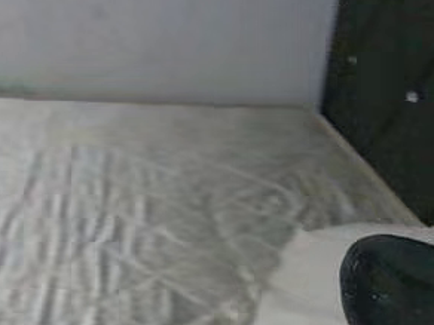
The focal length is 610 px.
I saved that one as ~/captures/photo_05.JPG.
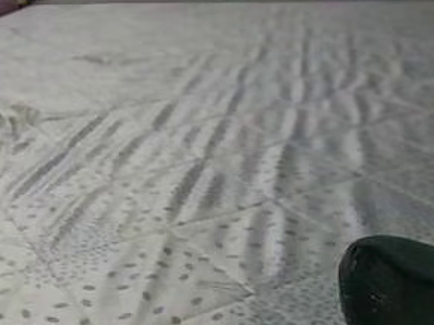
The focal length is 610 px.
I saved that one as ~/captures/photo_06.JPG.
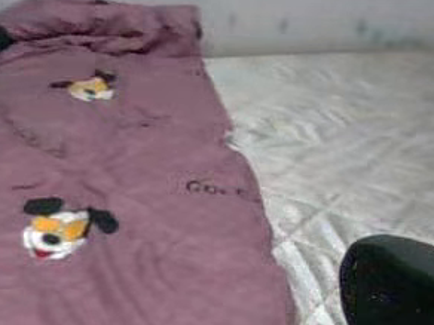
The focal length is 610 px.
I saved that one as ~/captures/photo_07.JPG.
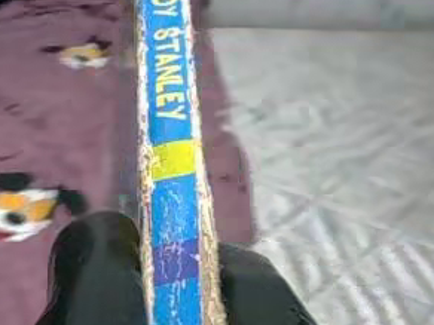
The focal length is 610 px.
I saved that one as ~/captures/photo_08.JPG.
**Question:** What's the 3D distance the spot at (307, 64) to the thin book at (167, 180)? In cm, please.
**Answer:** 115.5 cm or so.

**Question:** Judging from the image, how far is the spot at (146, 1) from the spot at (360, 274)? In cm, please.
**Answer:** That's roughly 61.4 cm.

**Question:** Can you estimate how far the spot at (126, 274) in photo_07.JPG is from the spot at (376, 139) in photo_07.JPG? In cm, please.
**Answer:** The distance is about 57.2 cm.

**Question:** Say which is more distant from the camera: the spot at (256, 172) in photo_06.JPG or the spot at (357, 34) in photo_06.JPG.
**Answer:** I think the spot at (357, 34) in photo_06.JPG.

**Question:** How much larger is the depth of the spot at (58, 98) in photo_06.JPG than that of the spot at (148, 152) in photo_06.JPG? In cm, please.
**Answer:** The spot at (58, 98) in photo_06.JPG is farther by 17.3 cm.

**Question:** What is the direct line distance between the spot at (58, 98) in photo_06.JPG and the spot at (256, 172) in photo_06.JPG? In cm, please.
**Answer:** About 33.7 cm apart.

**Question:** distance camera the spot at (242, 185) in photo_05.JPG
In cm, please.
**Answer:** 110.1 cm or so.

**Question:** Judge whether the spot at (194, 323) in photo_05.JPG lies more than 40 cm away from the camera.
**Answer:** Yes.

